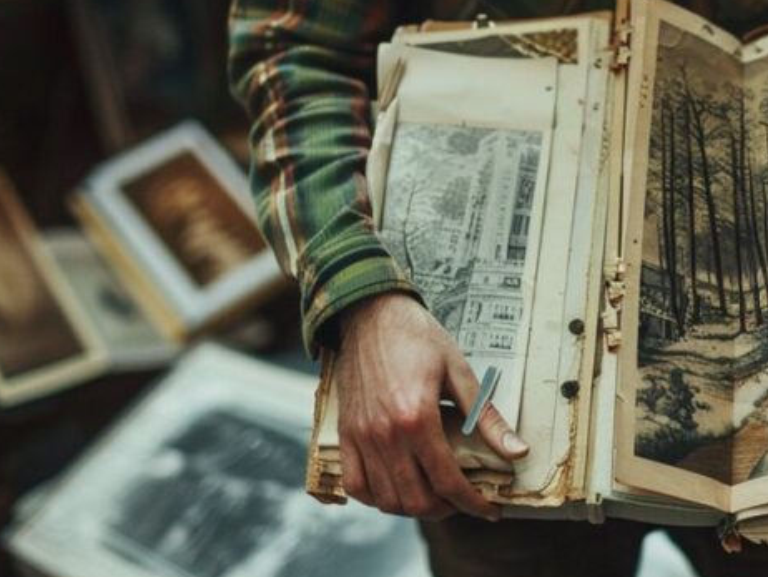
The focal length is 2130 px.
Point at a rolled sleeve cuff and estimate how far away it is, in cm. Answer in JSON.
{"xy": [346, 288], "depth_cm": 133.9}
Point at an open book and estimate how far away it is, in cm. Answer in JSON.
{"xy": [763, 263], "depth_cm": 137.3}
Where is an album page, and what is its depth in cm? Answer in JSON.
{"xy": [722, 265], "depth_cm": 137.4}
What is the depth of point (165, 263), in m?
2.490
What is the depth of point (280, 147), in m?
1.415
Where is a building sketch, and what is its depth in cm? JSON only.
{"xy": [464, 230], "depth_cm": 137.9}
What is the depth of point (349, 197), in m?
1.386
